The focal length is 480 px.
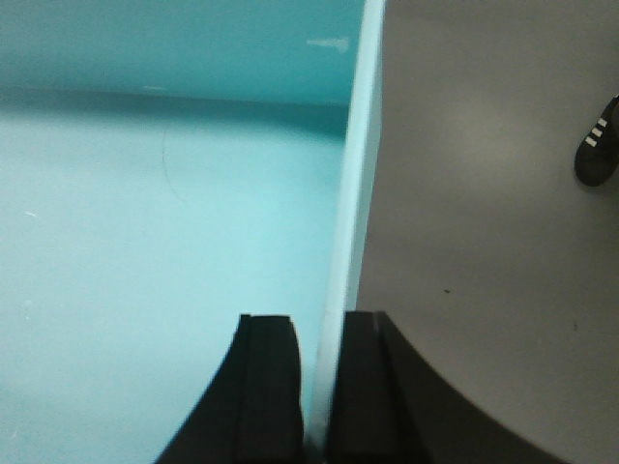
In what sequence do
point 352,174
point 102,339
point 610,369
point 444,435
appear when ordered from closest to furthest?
point 444,435 < point 352,174 < point 102,339 < point 610,369

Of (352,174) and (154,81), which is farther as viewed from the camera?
(154,81)

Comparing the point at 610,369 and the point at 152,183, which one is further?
the point at 610,369

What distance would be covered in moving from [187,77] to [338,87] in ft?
0.229

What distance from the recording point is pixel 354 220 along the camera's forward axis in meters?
0.120

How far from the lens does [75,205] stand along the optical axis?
0.222 meters

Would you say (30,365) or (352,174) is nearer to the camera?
(352,174)

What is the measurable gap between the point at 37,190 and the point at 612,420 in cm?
117.6

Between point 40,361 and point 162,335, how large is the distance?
0.191 feet

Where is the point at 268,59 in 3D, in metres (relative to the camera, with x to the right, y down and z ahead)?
(-0.017, -0.067, 0.204)

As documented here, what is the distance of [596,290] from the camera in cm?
105.5

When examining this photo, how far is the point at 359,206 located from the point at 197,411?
0.242ft

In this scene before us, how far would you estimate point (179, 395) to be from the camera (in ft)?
0.690

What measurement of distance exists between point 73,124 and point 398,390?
21.1cm

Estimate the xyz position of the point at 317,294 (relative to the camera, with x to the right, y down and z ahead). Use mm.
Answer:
(4, 35, 212)

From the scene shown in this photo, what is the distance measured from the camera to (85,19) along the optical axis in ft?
0.665

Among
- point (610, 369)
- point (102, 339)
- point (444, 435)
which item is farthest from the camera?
point (610, 369)

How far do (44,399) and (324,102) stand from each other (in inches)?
7.23

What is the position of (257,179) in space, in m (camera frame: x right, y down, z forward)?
(-0.023, -0.017, 0.218)

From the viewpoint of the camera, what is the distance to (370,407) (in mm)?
84

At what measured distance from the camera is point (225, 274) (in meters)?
0.215

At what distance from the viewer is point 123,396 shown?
0.693 feet

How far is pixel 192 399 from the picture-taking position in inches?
8.28
